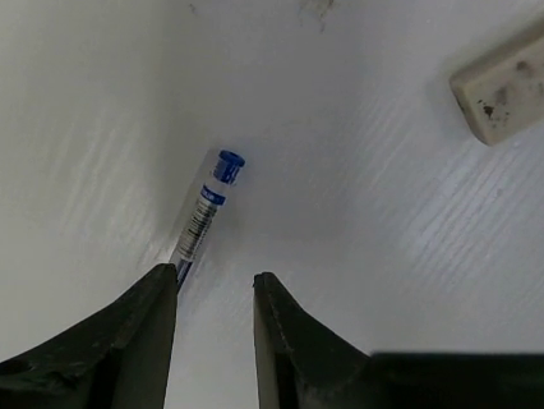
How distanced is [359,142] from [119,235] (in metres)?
0.083

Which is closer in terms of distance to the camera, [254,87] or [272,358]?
[272,358]

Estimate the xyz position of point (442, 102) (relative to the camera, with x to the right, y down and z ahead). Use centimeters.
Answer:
(5.0, -3.0, 15.2)

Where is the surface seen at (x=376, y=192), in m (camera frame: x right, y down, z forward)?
(0.033, -0.004, 0.162)

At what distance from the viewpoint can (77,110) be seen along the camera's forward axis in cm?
15.0

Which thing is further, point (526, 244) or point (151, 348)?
point (526, 244)

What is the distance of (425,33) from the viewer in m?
0.145

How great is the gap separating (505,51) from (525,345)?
105 millimetres

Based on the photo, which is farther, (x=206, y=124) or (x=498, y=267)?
(x=498, y=267)

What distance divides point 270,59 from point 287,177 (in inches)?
1.41

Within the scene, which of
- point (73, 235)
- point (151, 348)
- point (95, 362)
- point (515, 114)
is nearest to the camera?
point (95, 362)

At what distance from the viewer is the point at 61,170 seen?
0.513ft

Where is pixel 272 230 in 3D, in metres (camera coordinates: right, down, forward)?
(0.000, 0.009, 0.166)

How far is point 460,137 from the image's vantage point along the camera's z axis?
0.512 ft

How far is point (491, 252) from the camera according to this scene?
0.170m

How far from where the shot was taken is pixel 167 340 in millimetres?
143

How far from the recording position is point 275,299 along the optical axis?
11.3cm

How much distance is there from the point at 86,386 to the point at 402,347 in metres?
0.143

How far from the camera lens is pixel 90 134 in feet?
0.500

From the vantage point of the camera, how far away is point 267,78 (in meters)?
0.148

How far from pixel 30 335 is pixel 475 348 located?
16.4 cm

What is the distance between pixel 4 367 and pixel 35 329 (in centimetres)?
12.0

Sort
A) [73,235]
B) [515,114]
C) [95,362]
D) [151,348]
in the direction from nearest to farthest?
[95,362], [151,348], [515,114], [73,235]
